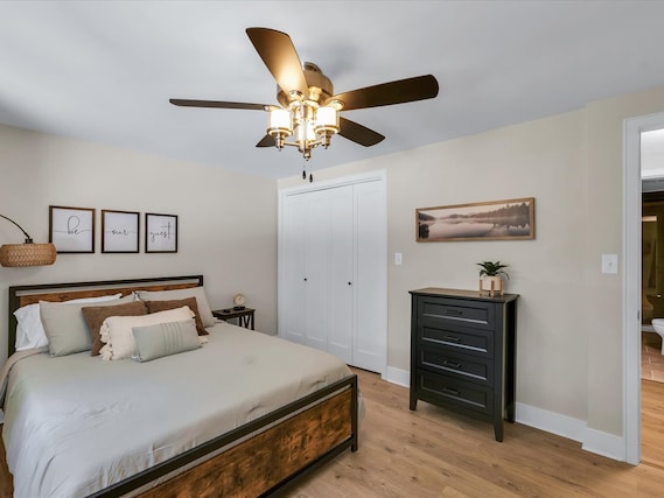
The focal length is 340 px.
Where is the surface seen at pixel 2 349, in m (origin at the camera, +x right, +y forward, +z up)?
(-2.60, 2.57, -0.79)

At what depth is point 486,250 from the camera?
294cm

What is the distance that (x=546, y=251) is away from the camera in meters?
2.67

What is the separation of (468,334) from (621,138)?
65.1 inches

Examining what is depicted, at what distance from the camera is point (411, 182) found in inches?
134

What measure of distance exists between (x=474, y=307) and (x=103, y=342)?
272cm

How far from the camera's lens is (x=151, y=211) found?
343 centimetres

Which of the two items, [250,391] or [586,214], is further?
[586,214]

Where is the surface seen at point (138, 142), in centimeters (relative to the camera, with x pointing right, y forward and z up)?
(-179, 306, 98)

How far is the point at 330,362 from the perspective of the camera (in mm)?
2303

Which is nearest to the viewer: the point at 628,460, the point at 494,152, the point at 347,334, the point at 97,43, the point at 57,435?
the point at 57,435

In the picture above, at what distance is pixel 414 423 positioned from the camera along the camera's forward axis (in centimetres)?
270

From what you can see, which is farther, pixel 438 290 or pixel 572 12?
pixel 438 290

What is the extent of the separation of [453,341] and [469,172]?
1.47 m

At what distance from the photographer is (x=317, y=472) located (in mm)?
2086

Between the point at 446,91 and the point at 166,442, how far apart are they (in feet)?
7.94

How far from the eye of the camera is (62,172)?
2862mm

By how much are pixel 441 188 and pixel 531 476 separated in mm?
2243

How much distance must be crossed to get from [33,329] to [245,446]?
2.08 meters

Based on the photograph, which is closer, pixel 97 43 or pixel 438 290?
pixel 97 43

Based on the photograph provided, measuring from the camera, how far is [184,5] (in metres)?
1.36

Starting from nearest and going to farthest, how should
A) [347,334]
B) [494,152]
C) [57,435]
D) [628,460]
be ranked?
[57,435]
[628,460]
[494,152]
[347,334]

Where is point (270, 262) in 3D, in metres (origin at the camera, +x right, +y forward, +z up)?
(-0.86, 4.63, -0.19)
